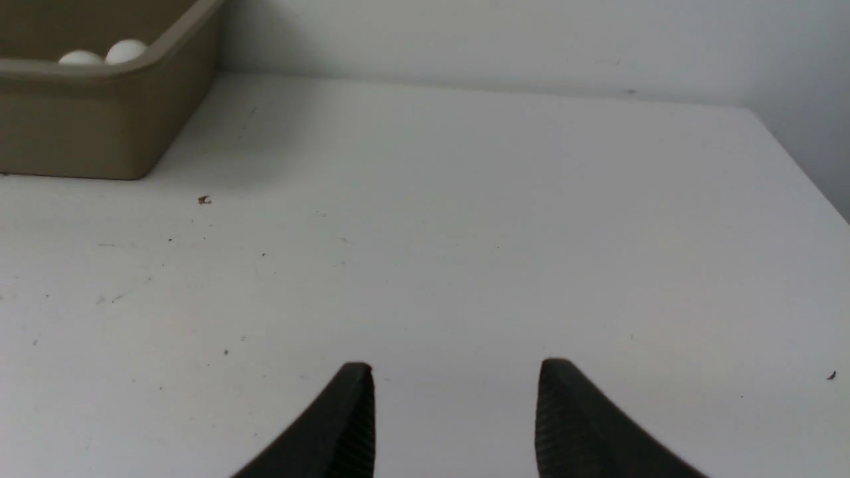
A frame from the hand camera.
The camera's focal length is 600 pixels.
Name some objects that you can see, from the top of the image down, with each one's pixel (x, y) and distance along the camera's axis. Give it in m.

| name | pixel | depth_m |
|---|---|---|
| white round object | [123, 51] | 0.494 |
| white round object | [75, 57] | 0.475 |
| brown plastic bin | [115, 122] | 0.376 |

